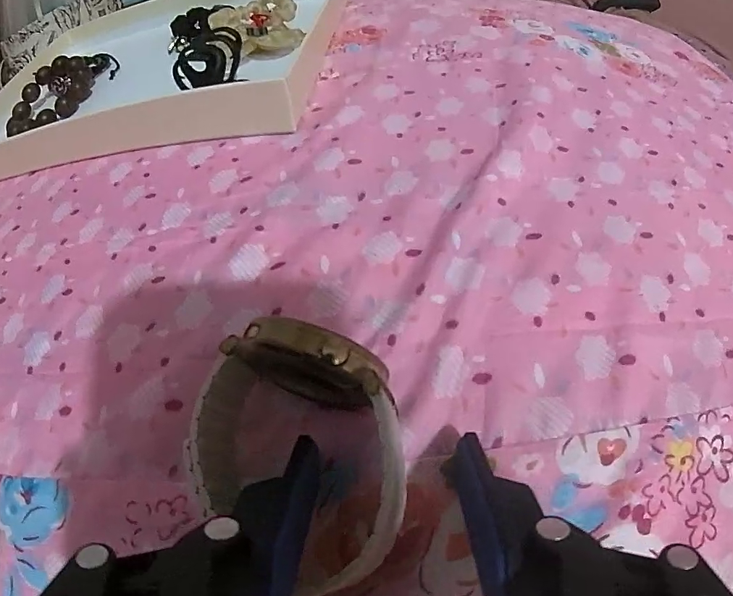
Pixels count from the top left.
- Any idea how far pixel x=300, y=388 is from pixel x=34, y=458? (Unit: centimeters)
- around 11.3 centimeters
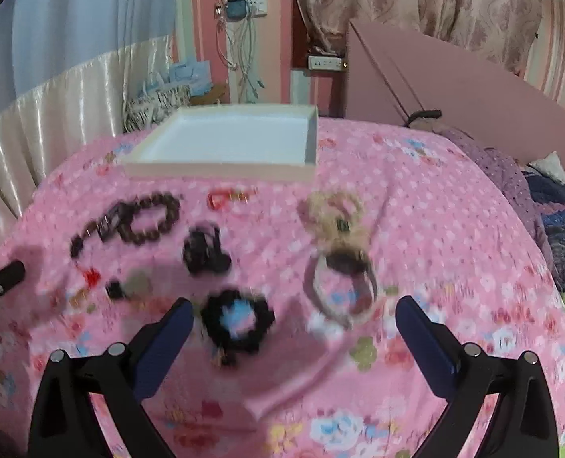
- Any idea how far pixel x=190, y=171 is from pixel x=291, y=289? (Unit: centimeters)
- around 24.0 centimeters
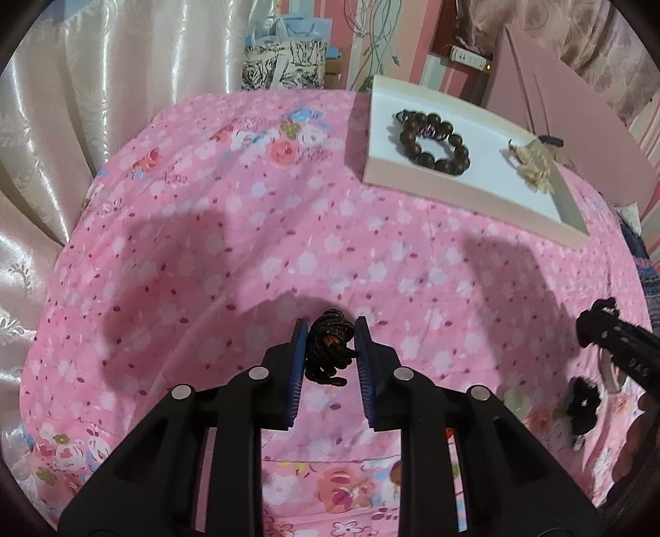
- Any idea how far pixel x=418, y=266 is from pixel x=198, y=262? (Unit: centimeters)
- around 16.7 centimeters
